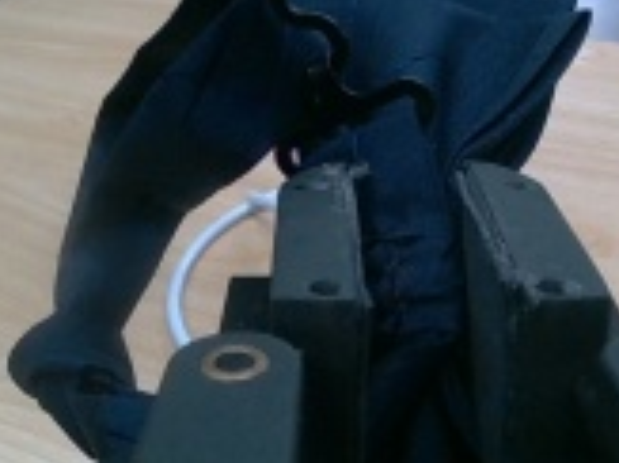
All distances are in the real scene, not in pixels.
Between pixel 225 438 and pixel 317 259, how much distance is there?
0.024 metres

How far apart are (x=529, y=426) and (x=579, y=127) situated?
1.174ft

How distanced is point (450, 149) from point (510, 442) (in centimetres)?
4.5

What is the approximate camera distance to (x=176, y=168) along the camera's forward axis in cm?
11.1

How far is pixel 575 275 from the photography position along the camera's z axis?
7.6 centimetres

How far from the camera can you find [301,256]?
0.273 ft

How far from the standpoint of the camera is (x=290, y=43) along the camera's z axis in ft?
0.355

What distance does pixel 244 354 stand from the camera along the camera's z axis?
7.3 cm

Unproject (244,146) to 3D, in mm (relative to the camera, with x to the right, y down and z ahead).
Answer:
(-9, -12, 112)

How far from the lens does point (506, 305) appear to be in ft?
0.249

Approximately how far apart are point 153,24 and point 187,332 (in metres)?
0.314

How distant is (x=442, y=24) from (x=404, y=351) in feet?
0.169

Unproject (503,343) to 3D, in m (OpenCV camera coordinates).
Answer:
(0.018, 0.010, 0.077)

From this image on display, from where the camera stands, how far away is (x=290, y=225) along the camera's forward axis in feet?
0.292

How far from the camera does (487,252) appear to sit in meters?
0.083

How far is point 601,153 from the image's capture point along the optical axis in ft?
1.274

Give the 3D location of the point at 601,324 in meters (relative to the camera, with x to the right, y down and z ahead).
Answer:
(0.026, 0.008, 0.074)

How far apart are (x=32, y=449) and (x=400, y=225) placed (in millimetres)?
235
